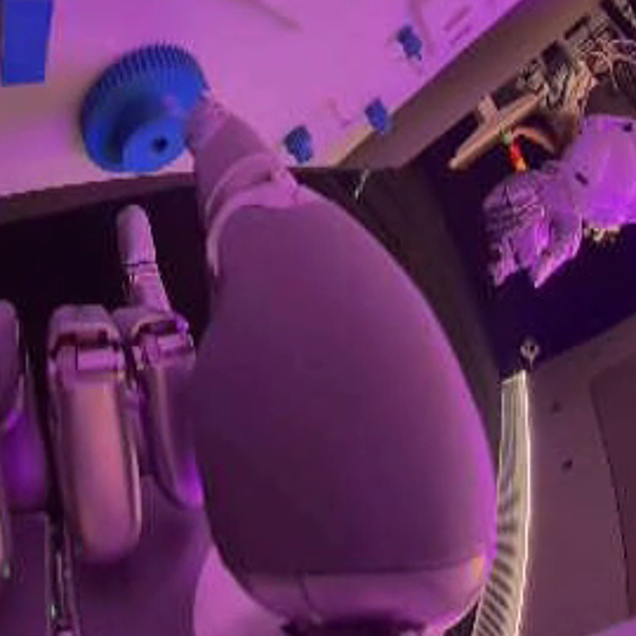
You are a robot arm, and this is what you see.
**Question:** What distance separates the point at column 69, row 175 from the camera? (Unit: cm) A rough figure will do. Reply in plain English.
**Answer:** About 11 cm.

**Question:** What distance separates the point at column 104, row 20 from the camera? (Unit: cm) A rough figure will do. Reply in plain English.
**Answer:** About 7 cm.

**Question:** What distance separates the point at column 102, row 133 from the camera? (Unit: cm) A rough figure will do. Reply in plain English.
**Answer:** About 10 cm.

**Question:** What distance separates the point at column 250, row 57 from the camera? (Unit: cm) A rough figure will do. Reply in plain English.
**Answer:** About 13 cm.

